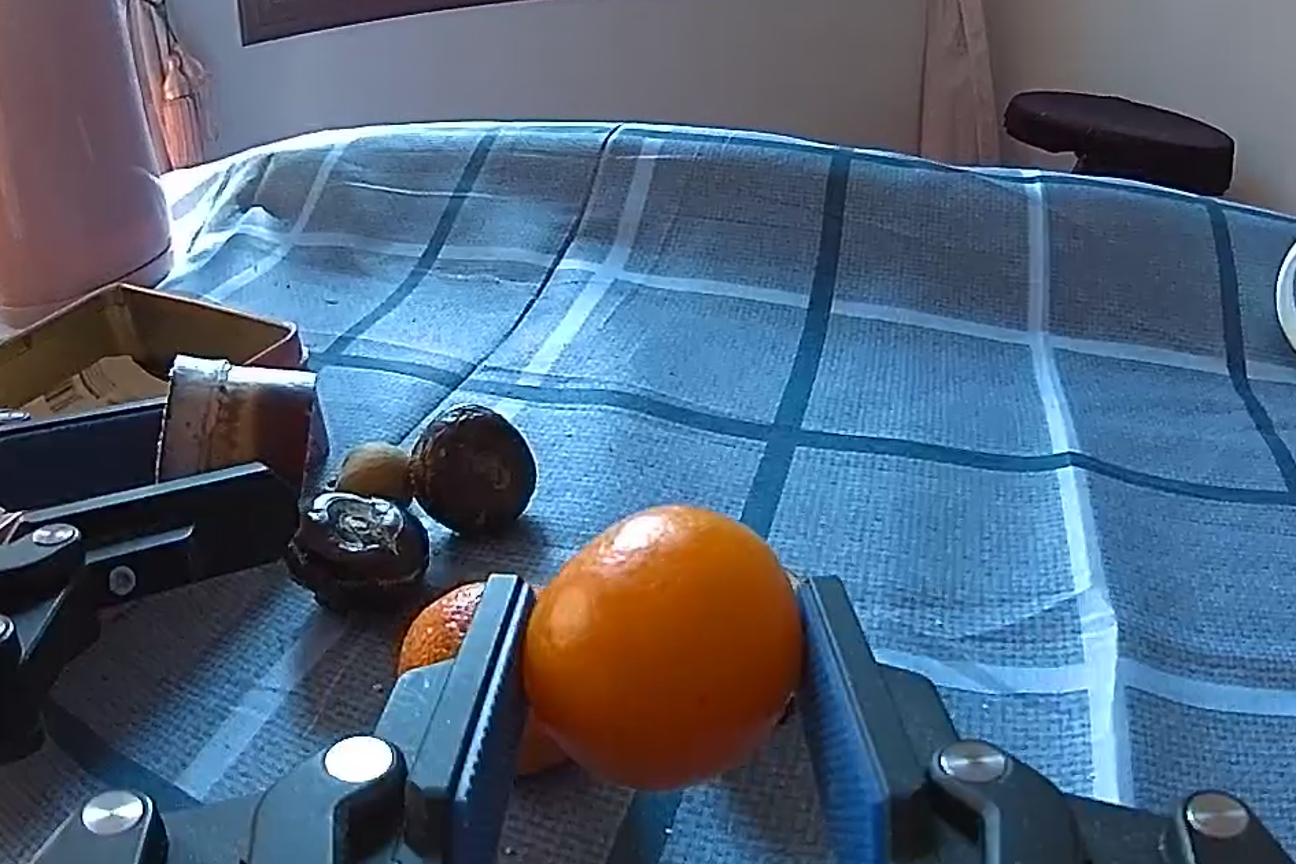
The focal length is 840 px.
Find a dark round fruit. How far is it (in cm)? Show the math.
Location: (476, 473)
Edge pixels: (427, 425), (519, 517)
Apparent span = √((519 − 427)² + (517 − 425)²) = 130 px
Actual span ≈ 4.0 cm
Distance from the camera = focal length × actual span / apparent span = 840 × 4.0 / 130 = 25.8 cm
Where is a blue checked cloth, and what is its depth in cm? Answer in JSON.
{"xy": [1025, 405], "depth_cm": 31.5}
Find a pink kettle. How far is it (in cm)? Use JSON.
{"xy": [3, 77], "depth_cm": 36.0}
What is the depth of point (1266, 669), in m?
0.186
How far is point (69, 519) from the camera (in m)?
0.110
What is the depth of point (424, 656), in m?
0.171
